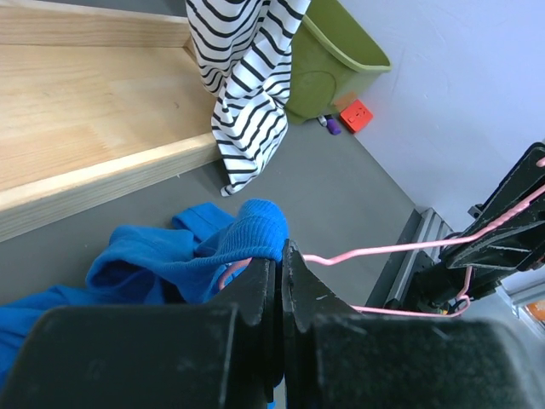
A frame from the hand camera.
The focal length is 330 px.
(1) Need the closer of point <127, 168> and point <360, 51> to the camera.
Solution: Point <127, 168>
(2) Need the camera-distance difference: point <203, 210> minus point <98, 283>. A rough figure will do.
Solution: Roughly 11 cm
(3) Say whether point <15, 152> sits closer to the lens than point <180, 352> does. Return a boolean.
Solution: False
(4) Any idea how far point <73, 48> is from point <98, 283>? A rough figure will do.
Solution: Roughly 33 cm
